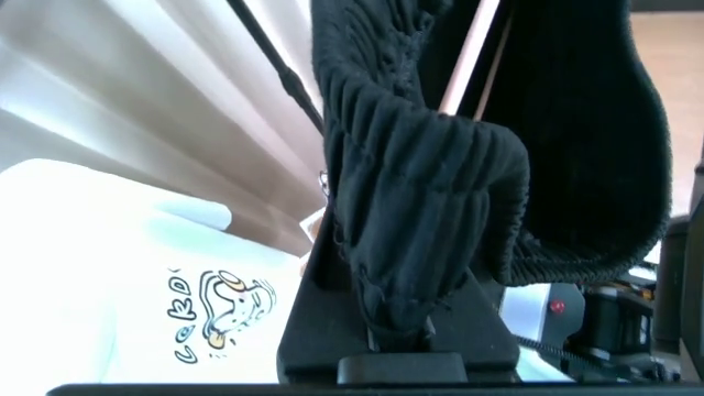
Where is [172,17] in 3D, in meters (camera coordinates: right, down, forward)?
(-0.328, -0.338, 0.670)

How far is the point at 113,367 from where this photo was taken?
0.348 m

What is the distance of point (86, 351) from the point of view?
32.4cm

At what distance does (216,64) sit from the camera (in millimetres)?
787

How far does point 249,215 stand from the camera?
1.043 m

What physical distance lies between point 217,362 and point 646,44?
5.461ft

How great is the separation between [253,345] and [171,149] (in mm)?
426

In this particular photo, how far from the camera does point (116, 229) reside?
0.468 m

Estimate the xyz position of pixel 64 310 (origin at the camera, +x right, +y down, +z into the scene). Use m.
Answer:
(-0.270, 0.109, 0.339)

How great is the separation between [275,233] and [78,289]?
842mm

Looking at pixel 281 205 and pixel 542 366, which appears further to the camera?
pixel 281 205

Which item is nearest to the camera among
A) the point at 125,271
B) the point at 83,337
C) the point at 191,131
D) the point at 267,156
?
the point at 83,337

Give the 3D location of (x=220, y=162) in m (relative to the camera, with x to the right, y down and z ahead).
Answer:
(-0.309, -0.085, 0.877)

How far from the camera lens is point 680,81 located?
1.197 meters

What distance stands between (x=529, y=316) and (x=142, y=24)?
105.1 cm

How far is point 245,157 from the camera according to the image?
95.9cm

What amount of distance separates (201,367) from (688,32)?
5.832 feet

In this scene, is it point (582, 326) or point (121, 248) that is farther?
point (582, 326)

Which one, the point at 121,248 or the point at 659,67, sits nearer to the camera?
the point at 121,248

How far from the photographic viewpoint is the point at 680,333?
15.09 inches

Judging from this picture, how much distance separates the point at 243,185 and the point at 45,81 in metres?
0.510

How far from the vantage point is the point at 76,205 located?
44.0cm

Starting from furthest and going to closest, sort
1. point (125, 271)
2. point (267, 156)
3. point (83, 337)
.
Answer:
point (267, 156)
point (125, 271)
point (83, 337)
